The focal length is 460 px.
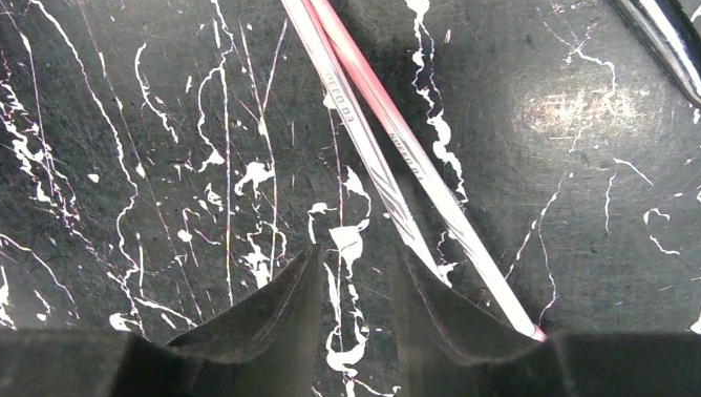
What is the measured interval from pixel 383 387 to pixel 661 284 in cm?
14.1

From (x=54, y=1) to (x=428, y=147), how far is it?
0.151 meters

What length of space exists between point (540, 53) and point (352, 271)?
11.7cm

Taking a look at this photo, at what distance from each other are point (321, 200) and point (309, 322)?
0.087m

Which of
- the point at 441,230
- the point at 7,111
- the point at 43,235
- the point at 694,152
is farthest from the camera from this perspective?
the point at 43,235

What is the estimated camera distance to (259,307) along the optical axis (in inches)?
3.62

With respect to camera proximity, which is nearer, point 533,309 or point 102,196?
point 533,309

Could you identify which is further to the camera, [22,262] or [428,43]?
[22,262]

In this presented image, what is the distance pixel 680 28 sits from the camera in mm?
122

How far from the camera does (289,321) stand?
84 mm

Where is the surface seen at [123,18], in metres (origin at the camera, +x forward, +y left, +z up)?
(0.168, 0.084, 0.067)

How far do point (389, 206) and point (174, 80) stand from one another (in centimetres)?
9.7

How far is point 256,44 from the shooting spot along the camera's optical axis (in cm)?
16.2

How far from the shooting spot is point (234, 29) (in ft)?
0.529

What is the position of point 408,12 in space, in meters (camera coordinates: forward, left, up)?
(0.145, -0.019, 0.060)

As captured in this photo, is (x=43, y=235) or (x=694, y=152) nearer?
(x=694, y=152)

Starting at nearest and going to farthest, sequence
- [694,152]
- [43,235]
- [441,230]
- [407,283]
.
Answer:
[407,283], [694,152], [441,230], [43,235]

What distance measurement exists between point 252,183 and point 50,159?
0.100 metres

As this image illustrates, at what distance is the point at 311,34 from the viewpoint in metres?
0.149

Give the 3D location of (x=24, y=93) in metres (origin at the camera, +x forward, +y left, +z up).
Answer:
(0.196, 0.140, 0.045)

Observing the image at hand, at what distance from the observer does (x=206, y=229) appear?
21.2 centimetres

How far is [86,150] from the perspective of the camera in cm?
20.5

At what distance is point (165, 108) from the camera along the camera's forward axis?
18.4cm
